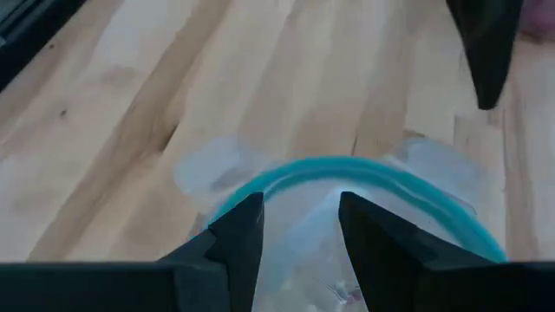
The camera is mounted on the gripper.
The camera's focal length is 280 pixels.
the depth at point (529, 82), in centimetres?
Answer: It's 26.7 cm away.
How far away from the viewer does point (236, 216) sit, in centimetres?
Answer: Point (236, 216) sits about 8.2 cm away.
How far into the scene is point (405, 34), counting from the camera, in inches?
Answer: The depth is 11.1 in.
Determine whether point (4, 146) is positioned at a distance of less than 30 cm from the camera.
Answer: Yes.
